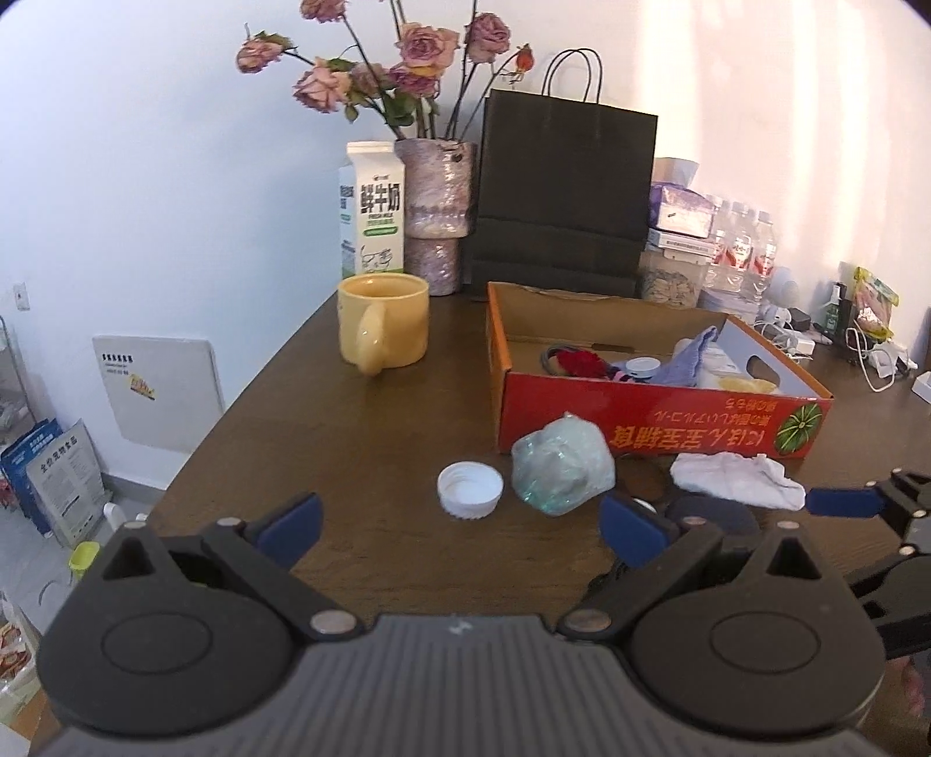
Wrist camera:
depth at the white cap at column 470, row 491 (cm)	27.3
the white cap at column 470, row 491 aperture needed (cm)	4.2
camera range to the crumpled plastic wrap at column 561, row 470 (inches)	10.0
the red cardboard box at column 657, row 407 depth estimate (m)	0.303
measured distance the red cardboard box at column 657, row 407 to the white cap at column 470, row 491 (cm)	15.4
